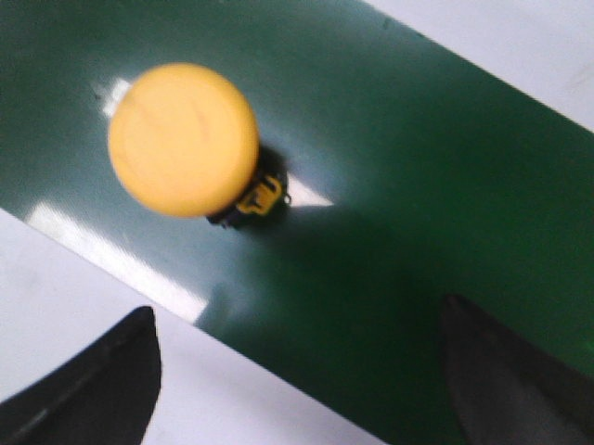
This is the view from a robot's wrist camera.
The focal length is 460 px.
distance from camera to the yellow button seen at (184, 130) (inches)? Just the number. 4.6
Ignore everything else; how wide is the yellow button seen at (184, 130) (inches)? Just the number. 1.5
